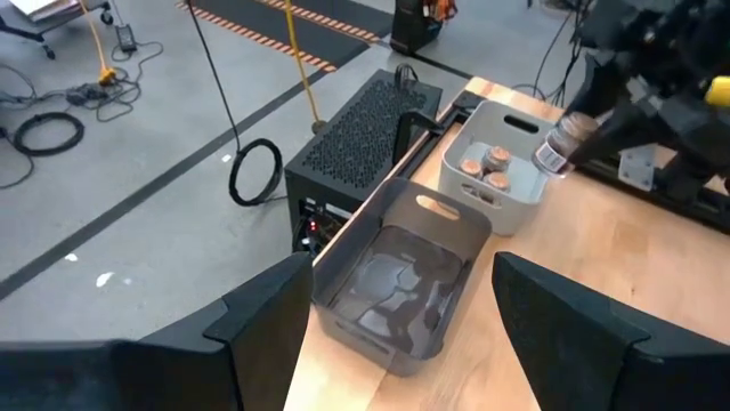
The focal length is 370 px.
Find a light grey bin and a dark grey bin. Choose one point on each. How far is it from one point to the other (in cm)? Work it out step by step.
Light grey bin: at (497, 126), depth ~ 61.3 cm
Dark grey bin: at (394, 268), depth ~ 46.6 cm
Gap in the image plane ~ 28.1 cm
Depth gap = 61.3 - 46.6 = 14.7 cm
Total distance = sqrt(gap in the image plane**2 + depth gap**2) = sqrt(28.1**2 + 14.7**2) = 31.7 cm
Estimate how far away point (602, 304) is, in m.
0.071
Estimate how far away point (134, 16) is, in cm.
265.4
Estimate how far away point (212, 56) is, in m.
2.370
